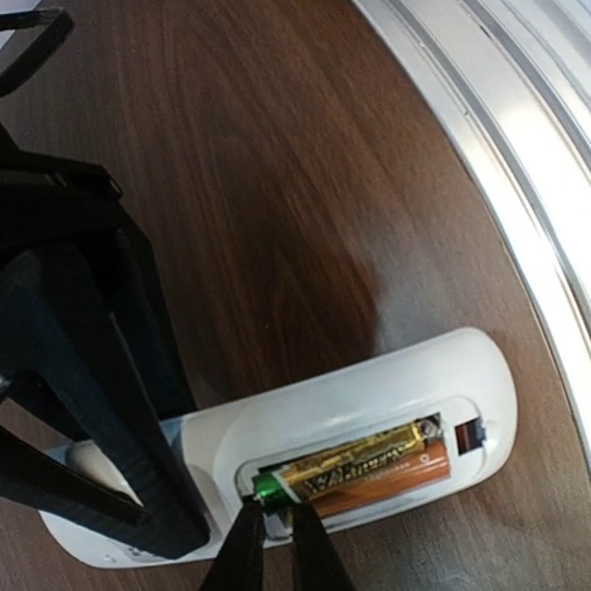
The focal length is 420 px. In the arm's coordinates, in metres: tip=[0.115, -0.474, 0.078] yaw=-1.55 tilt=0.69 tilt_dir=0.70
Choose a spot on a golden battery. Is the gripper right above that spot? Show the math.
Golden battery: at (301, 480)
Going straight down, the gripper lands at: (283, 517)
Error right in the picture: about 0.004 m
Error up in the picture: about 0.010 m
Picture right, in the arm's axes = (cos(yaw), sin(yaw)) = (cos(-1.55), sin(-1.55)) = (0.021, -1.000)
Picture up, in the arm's axes = (-sin(yaw), cos(yaw)) = (1.000, 0.021)
Move = error right * picture right + error up * picture up = 0.004 * (0.021, -1.000) + 0.010 * (1.000, 0.021) = (0.010, -0.004) m
Target = tip + move = (0.115, -0.474) + (0.010, -0.004) = (0.125, -0.478) m
Length of the move = sqrt(0.010^2 + (-0.004)^2) = 0.011 m
Lined up (within 0.02 m)? 0.011 < 0.02, so yes
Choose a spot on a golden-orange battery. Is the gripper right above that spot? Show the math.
Golden-orange battery: at (430, 465)
Going straight down, the gripper lands at: (283, 517)
Error right in the picture: about 0.032 m
Error up in the picture: about 0.011 m
Picture right, in the arm's axes = (cos(yaw), sin(yaw)) = (cos(-1.55), sin(-1.55)) = (0.021, -1.000)
Picture up, in the arm's axes = (-sin(yaw), cos(yaw)) = (1.000, 0.021)
Move = error right * picture right + error up * picture up = 0.032 * (0.021, -1.000) + 0.011 * (1.000, 0.021) = (0.012, -0.032) m
Target = tip + move = (0.115, -0.474) + (0.012, -0.032) = (0.127, -0.506) m
Length of the move = sqrt(0.012^2 + (-0.032)^2) = 0.034 m
Lined up (within 0.02 m)? 0.034 >= 0.02, so no
